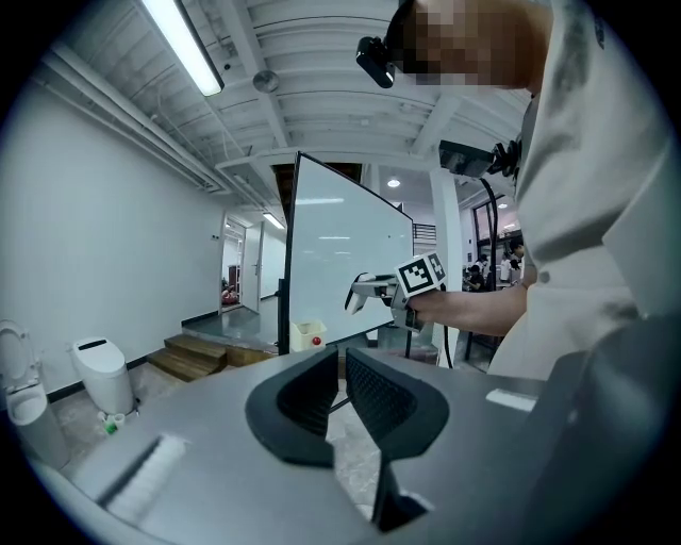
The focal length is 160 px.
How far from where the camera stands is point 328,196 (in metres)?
0.743

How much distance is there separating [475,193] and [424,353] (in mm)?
6768

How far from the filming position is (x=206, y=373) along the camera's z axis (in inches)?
47.99

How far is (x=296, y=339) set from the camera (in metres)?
0.557

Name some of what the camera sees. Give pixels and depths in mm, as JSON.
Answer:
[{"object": "whiteboard", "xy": [341, 261], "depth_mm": 799}]

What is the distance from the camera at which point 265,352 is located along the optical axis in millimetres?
1603

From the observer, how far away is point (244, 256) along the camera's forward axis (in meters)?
3.579

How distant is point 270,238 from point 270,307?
175.7cm

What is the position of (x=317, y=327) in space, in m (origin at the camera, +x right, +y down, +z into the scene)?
(-0.085, 0.223, 0.598)

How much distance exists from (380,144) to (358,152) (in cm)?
35.7

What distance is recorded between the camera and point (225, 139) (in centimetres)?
149.0

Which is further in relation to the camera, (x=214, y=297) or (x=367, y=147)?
(x=214, y=297)

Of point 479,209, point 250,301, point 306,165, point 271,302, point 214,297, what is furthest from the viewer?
point 479,209

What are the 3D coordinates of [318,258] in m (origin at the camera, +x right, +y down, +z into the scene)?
(-0.093, -0.052, 0.709)

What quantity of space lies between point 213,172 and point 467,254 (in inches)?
355.80

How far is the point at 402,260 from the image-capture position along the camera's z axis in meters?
1.264

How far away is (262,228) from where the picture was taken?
3.424 metres

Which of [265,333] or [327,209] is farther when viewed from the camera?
[265,333]
